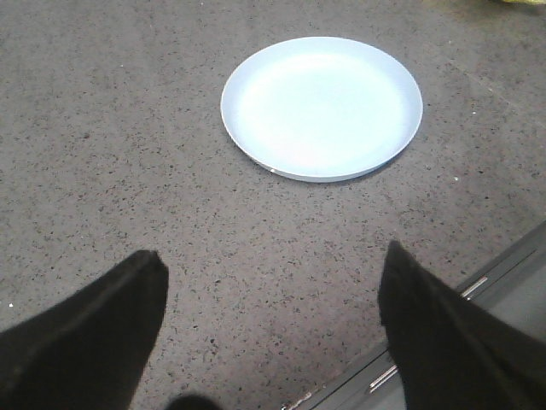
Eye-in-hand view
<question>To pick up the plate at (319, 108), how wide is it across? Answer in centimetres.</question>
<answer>18.1 centimetres</answer>
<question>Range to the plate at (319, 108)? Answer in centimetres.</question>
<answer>39.9 centimetres</answer>
